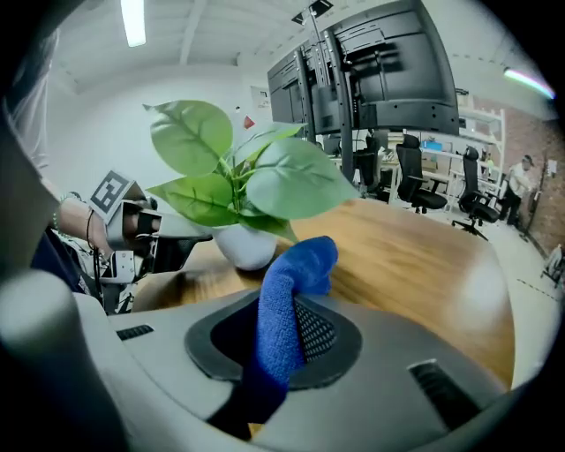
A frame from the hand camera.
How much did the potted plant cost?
The photo can't show what the plant cost, so I can't tell.
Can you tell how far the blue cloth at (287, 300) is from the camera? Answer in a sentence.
From where the picture was taken, the blue cloth at (287, 300) is about 8.7 cm away.
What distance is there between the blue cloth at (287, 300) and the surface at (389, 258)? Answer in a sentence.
The distance from the blue cloth at (287, 300) to the surface at (389, 258) is 17.7 cm.
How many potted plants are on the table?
There is one potted plant on the table.
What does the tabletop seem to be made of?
Wood or wood-look material
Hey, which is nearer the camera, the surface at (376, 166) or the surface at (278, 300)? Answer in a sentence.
Between the surface at (376, 166) and the surface at (278, 300), the one closer to the camera is the surface at (278, 300).
